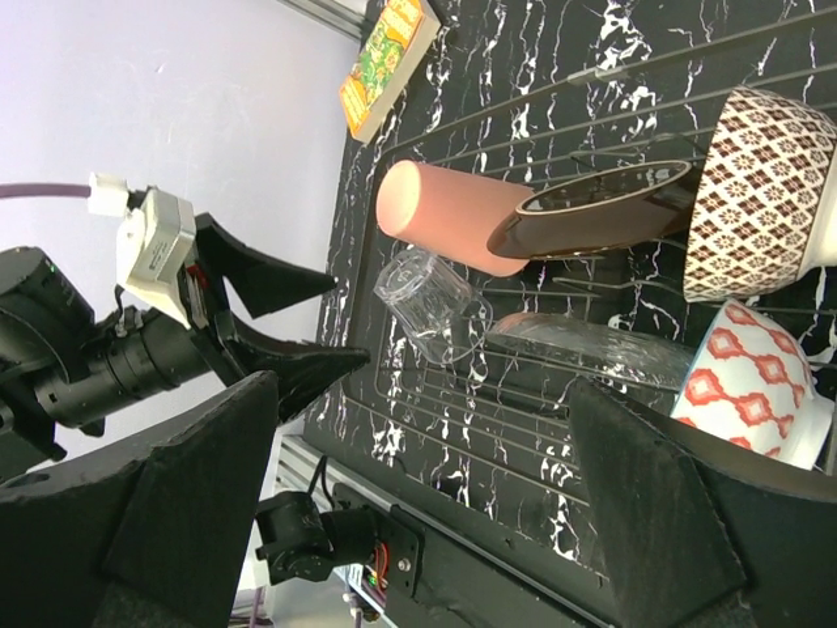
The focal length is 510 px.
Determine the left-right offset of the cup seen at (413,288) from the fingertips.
left by 0.2 inches

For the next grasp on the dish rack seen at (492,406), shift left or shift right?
right

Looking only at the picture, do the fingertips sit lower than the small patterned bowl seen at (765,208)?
yes

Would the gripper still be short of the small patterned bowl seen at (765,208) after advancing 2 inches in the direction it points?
yes

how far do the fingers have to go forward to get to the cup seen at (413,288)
9.0 inches

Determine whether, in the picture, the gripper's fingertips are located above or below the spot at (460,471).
above

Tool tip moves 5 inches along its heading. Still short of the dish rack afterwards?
yes

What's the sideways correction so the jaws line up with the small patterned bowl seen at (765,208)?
right by 6.1 inches

